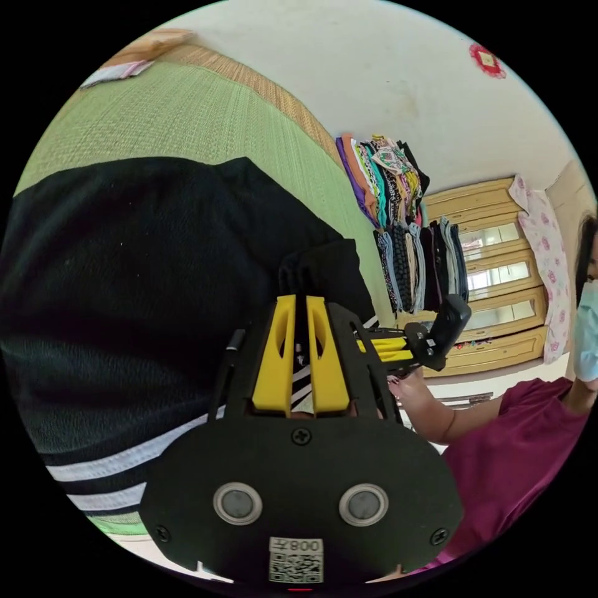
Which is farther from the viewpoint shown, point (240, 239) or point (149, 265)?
point (240, 239)

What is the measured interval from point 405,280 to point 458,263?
309 mm

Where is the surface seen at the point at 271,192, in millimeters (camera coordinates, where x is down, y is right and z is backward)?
(-180, -48, -245)

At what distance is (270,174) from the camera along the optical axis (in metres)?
0.288

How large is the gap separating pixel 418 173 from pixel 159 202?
99.2cm

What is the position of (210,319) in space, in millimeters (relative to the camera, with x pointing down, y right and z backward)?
(14, -95, -167)

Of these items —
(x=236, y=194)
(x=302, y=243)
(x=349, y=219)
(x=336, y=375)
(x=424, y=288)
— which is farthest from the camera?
(x=424, y=288)

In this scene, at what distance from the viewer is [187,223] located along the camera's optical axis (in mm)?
149

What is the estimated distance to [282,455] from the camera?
0.042m

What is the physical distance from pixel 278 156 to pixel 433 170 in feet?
5.603

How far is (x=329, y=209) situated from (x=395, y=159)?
611 mm

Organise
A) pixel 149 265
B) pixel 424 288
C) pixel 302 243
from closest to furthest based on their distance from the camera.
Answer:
pixel 149 265 → pixel 302 243 → pixel 424 288

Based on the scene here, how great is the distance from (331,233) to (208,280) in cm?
29.8

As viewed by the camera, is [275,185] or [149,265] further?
[275,185]

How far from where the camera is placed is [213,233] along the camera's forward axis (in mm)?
175

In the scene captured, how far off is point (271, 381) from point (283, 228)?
250 millimetres

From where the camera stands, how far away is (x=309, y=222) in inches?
12.56

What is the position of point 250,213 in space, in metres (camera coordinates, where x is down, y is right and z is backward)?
(-0.126, -0.071, -0.215)

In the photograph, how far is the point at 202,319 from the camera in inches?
6.30

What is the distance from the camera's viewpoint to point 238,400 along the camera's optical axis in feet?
0.203

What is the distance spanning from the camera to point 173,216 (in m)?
0.136

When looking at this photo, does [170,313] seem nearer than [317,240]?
Yes

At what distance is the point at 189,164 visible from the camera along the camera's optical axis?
0.452ft
